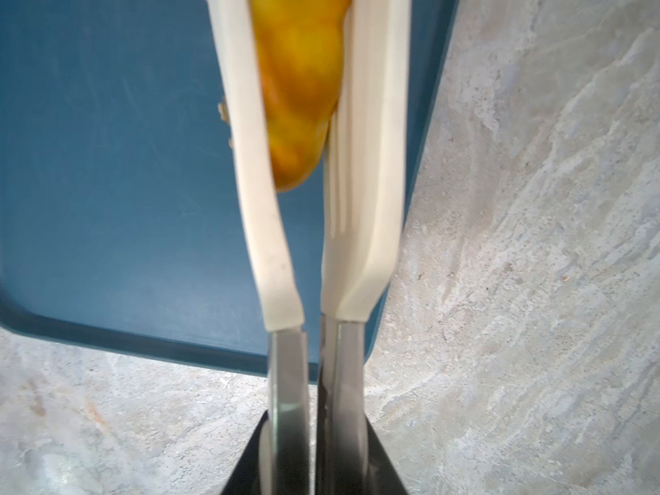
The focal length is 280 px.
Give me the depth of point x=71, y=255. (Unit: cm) About 17.2 centimeters.
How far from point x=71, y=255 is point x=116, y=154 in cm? Roughly 7.2 centimeters in a straight line.
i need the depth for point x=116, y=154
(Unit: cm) Estimated at 16.7 centimeters.
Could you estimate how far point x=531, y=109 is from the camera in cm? That's 19.7 centimeters.
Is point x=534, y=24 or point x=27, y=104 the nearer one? The closer one is point x=27, y=104.
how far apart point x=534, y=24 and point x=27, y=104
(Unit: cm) The distance is about 31.0 centimeters.
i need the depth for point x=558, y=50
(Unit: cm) Roughly 19.4 centimeters from the viewpoint.
